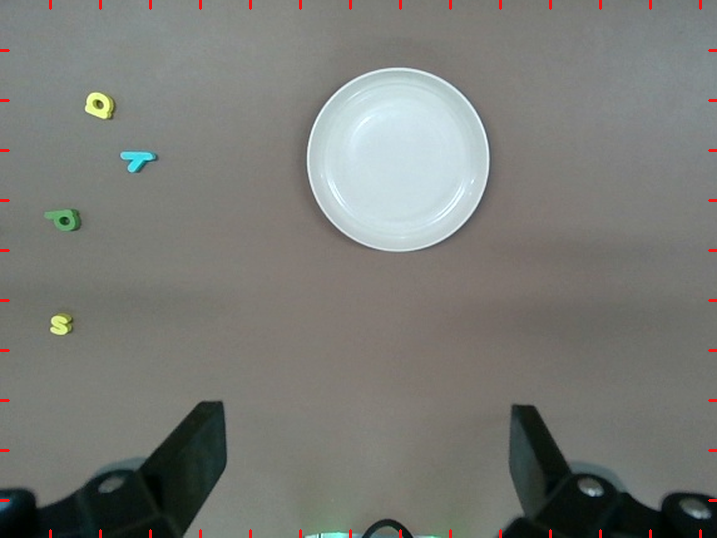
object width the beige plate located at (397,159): 0.199m
